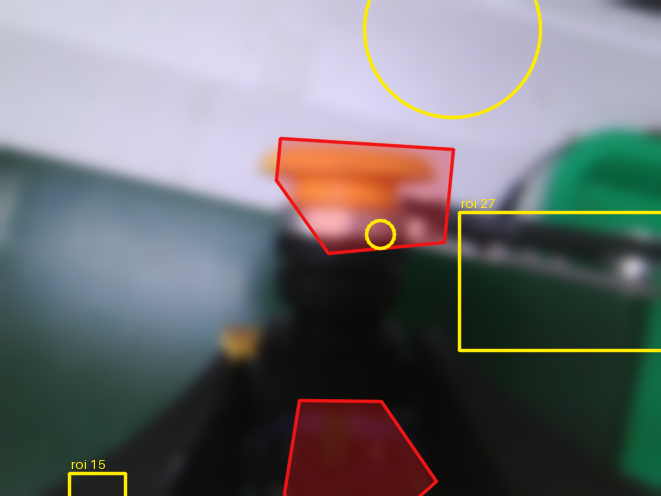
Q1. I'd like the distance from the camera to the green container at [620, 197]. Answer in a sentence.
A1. The depth at the green container at [620, 197] is 29.4cm.

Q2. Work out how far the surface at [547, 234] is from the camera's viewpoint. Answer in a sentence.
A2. The z-distance from the camera to the surface at [547, 234] is 20.8cm.

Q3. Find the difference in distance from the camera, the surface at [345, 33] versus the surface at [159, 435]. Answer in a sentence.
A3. Seen from the camera, the surface at [345, 33] lies further off than the surface at [159, 435] by about 22.2cm.

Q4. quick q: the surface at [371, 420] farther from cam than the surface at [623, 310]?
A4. No

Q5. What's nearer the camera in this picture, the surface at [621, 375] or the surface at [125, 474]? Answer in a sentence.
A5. Out of the surface at [621, 375] and the surface at [125, 474], closest to the camera is the surface at [125, 474].

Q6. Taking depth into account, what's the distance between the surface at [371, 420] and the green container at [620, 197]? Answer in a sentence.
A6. A straight line from the surface at [371, 420] to the green container at [620, 197] would be 25.9cm long.

